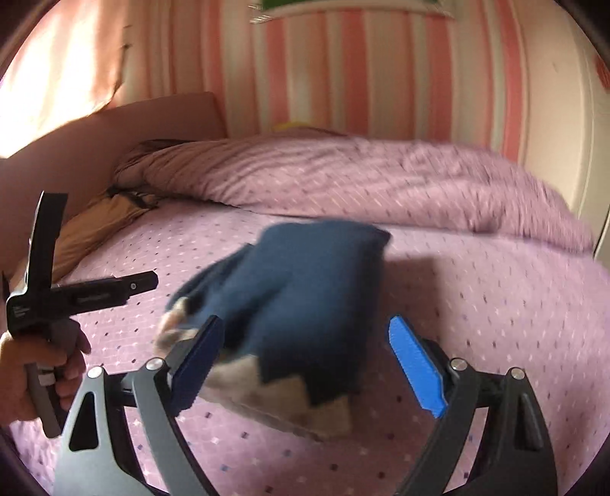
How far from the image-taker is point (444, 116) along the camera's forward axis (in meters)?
1.057

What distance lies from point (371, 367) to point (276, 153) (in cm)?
62.3

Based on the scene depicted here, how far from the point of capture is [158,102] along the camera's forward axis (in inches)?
39.68

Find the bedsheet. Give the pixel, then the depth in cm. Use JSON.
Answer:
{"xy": [476, 305], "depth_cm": 32.3}

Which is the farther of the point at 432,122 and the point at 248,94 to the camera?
the point at 248,94

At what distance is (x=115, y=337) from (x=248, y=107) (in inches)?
65.07

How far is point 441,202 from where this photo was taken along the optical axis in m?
0.507

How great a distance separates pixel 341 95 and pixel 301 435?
1.563 meters

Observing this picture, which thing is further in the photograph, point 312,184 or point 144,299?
point 312,184

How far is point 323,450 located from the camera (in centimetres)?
18.2

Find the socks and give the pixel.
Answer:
[297, 298]

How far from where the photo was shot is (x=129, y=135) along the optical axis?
2.856 feet

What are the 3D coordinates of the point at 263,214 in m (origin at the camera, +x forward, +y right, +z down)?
(0.651, -0.118, -0.102)

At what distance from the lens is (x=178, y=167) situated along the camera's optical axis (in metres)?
0.732

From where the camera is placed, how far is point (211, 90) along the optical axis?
142.6 centimetres

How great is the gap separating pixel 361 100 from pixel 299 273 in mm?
1355

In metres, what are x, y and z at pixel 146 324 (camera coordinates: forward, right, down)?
(0.331, -0.280, 0.129)

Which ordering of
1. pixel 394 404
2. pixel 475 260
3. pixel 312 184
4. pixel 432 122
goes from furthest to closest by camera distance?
pixel 432 122 → pixel 312 184 → pixel 475 260 → pixel 394 404

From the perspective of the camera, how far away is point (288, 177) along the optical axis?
61.2 cm
